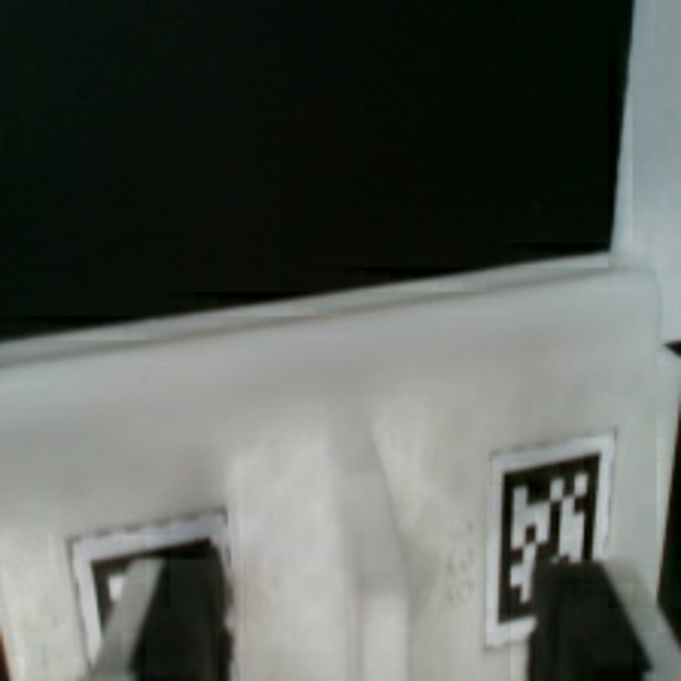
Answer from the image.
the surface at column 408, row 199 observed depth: 0.091 meters
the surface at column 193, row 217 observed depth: 0.086 meters
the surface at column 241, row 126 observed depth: 0.084 meters
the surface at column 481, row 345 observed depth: 0.084 meters
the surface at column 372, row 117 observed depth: 0.087 meters
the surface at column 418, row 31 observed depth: 0.085 meters
